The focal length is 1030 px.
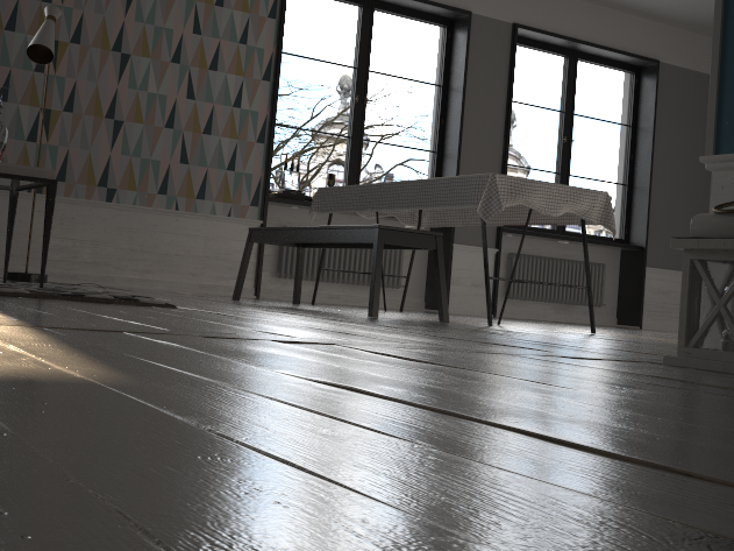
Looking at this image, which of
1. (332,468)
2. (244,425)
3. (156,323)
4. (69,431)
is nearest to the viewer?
(332,468)

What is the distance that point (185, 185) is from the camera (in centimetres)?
759

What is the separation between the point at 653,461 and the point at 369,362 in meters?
0.95

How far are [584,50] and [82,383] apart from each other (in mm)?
9323

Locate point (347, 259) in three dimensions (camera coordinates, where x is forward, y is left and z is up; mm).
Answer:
(8536, 165, 137)

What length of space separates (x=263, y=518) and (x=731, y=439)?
700 millimetres

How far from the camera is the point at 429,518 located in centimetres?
57

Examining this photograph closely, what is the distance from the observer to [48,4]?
276 inches

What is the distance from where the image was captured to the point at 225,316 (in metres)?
3.39

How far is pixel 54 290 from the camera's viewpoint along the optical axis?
3815 millimetres

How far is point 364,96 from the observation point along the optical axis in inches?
338

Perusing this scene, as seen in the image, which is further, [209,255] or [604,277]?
[604,277]

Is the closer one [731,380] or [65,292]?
[731,380]

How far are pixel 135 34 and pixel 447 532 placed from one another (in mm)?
7273

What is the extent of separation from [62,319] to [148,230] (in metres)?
5.29

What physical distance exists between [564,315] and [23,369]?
9.08 m

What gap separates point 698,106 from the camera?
1041 cm

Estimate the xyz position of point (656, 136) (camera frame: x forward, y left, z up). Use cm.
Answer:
(1012, -284, 136)

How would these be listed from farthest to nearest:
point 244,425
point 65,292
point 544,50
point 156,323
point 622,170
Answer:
point 622,170 → point 544,50 → point 65,292 → point 156,323 → point 244,425

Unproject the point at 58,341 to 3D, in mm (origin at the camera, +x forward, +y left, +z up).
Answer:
(1595, 480, -103)

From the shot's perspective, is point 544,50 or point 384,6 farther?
point 544,50

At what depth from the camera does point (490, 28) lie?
9021mm

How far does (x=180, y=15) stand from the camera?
7522 mm
